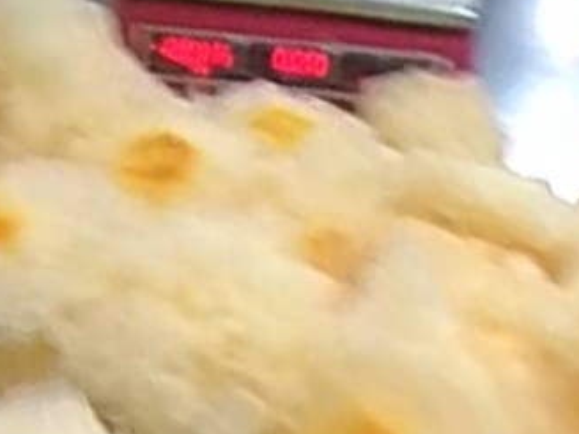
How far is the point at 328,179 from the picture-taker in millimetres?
799

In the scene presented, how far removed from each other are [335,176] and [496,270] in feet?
0.374

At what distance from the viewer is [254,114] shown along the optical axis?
947 mm

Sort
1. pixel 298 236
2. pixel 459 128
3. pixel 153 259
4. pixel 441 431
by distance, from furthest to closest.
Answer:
pixel 459 128
pixel 298 236
pixel 153 259
pixel 441 431

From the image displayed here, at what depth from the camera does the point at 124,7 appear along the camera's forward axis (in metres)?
1.056

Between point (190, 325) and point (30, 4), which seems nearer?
point (190, 325)

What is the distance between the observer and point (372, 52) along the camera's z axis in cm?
104.8

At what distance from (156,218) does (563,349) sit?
0.220 m

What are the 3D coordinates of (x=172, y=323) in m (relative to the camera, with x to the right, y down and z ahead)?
(-0.056, 0.051, 0.644)

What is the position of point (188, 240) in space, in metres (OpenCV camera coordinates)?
(-0.050, 0.011, 0.668)

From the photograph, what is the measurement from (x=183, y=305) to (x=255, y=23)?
1.501 ft

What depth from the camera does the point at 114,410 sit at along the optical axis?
0.617m

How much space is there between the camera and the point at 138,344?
25.07 inches

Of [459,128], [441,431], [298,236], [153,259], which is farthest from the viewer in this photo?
[459,128]

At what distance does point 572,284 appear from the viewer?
71.6 centimetres

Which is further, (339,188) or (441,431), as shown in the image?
(339,188)

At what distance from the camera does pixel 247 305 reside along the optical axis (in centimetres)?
65.9

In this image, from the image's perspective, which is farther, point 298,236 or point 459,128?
point 459,128

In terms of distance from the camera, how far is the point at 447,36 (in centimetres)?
104.7

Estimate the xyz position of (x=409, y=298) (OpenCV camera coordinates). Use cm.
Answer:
(6.3, 4.3, 70.3)

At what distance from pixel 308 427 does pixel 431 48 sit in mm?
486

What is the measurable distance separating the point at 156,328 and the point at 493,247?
0.735 ft

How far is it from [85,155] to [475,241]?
0.228m
